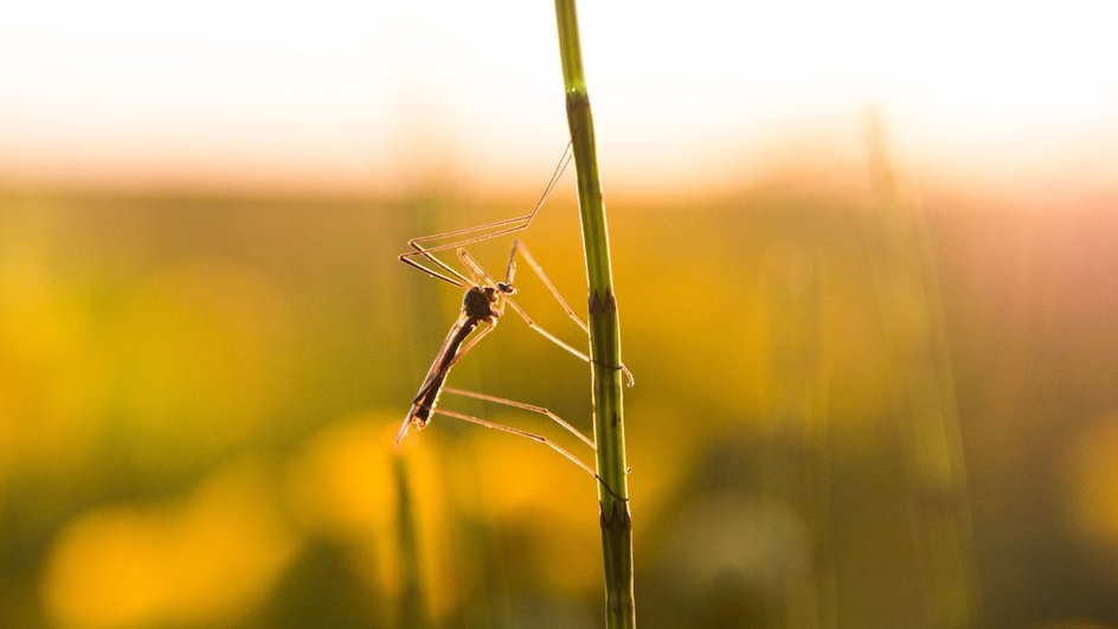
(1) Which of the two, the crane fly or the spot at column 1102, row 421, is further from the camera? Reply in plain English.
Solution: That's the spot at column 1102, row 421.
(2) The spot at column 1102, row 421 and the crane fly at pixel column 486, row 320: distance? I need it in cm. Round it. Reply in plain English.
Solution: Somewhere around 7 cm.
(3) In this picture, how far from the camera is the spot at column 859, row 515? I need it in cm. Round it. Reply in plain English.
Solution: 16 cm or so.
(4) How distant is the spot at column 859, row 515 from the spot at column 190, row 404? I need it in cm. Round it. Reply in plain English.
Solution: About 7 cm.
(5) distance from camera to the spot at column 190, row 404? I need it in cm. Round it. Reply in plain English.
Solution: Roughly 16 cm.
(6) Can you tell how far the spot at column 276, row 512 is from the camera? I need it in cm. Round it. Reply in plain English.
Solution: About 14 cm.
